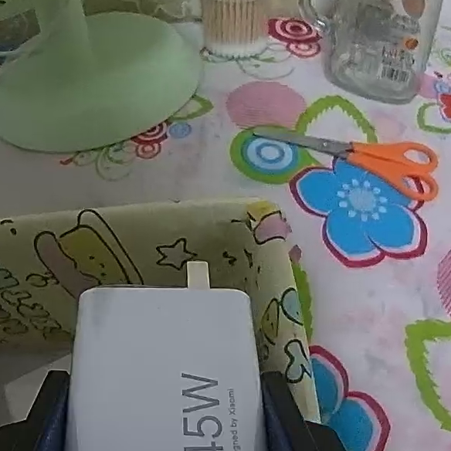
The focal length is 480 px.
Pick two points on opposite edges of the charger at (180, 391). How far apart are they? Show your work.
Actual span ≈ 4.4 cm
Edges: (69, 401), (260, 384)
Span in the image = √((260 - 69)² + (401 - 384)²) = 192 px
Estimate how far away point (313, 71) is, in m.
0.34
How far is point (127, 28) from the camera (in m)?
0.36
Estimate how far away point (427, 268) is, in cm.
23.4
